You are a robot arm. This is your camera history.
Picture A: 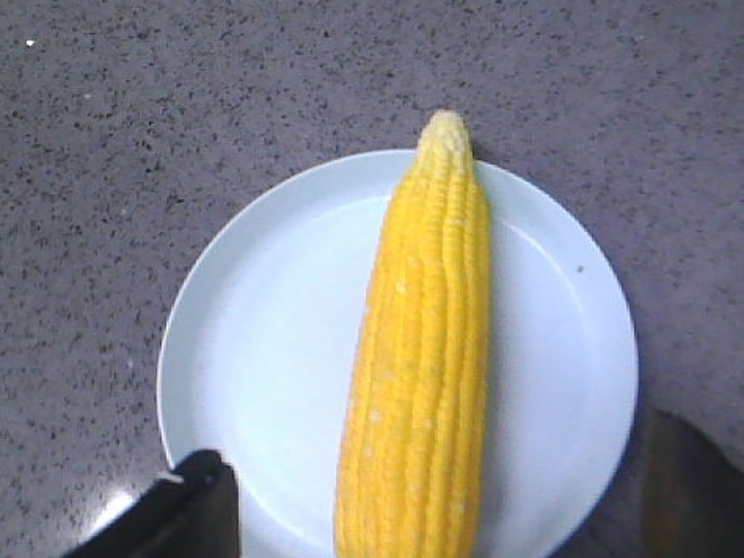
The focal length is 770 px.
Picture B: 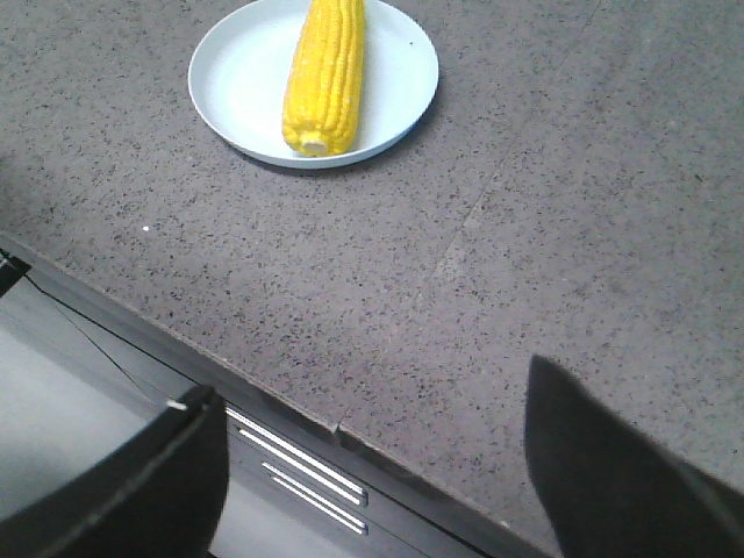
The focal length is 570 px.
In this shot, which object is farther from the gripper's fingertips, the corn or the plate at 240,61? the plate
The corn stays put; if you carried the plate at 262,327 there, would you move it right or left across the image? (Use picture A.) right
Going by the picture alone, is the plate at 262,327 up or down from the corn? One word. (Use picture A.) up
